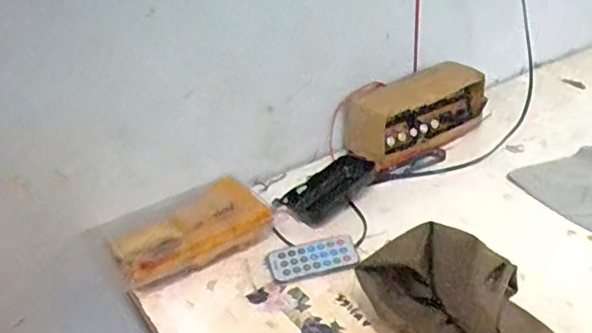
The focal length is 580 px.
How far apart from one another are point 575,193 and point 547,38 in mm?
381

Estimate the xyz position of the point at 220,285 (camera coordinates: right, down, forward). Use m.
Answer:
(-0.069, 0.110, 0.532)

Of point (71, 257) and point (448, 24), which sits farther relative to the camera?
point (448, 24)

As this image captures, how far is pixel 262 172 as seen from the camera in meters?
0.68

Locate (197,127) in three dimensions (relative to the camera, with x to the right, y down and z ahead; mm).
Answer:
(-103, -41, 604)

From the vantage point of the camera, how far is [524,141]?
2.305 ft

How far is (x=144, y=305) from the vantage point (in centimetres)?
52.3

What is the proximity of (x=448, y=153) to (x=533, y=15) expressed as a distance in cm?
31.5

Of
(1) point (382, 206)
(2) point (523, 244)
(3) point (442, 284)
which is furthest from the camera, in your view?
(1) point (382, 206)

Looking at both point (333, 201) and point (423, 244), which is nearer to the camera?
point (423, 244)

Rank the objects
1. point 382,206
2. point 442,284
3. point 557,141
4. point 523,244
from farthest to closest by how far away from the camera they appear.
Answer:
point 557,141 → point 382,206 → point 523,244 → point 442,284

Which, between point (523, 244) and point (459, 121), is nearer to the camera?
point (523, 244)

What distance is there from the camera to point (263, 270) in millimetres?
543

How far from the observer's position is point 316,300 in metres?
0.51

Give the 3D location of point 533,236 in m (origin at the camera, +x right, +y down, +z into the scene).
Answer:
(0.232, 0.068, 0.563)

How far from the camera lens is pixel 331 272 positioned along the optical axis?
1.766 feet

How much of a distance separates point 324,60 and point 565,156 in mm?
302

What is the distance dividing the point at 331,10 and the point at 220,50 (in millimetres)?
163

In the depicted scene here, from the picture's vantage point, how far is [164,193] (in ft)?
2.09

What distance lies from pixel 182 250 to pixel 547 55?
66.4 cm

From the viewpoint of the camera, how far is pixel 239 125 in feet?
2.08

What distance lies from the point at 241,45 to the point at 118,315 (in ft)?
0.99

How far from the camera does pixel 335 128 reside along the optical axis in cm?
70.3
